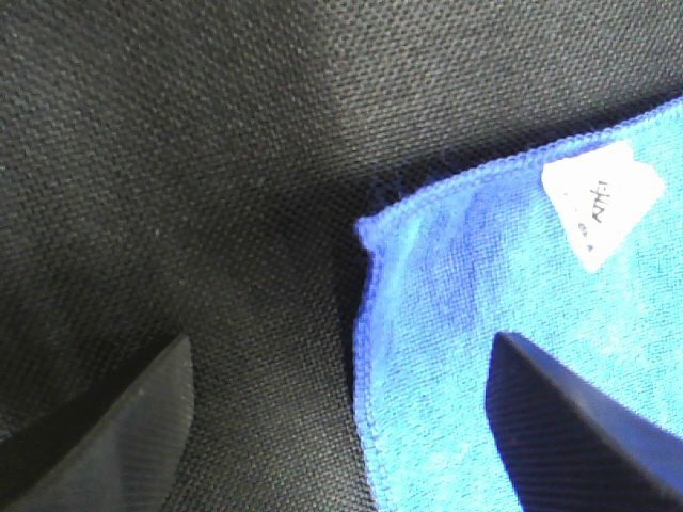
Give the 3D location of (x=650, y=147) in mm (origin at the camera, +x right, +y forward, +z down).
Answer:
(83, 141, -23)

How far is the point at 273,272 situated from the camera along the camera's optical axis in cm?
12.2

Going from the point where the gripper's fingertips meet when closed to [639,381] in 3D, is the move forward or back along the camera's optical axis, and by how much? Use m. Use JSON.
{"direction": "forward", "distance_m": 0.037}

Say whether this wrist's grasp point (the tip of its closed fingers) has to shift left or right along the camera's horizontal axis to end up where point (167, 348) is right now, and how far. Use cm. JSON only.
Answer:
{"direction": "left", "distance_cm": 3.4}

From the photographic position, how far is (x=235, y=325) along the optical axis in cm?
12.2

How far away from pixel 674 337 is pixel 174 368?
14.1cm

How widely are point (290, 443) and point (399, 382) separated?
31 mm

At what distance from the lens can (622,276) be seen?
0.148m

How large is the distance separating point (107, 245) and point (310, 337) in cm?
5.0

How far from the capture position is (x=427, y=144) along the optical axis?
0.412 feet

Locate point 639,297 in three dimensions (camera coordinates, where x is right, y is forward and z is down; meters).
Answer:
(0.085, 0.151, 0.018)

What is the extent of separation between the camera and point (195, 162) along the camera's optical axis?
0.113m

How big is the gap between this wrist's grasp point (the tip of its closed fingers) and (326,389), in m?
0.014

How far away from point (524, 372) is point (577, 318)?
56 millimetres

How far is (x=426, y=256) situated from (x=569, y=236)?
41 millimetres

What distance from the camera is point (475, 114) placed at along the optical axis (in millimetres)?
127

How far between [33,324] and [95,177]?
34 mm

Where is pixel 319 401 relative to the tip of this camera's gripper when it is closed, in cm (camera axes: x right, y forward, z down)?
(-0.5, 1.1, 1.0)

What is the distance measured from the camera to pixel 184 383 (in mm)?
113

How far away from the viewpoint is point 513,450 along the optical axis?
4.19 inches

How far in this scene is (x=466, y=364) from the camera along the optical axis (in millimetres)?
140

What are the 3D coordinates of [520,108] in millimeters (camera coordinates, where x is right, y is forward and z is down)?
(44, 130, -31)
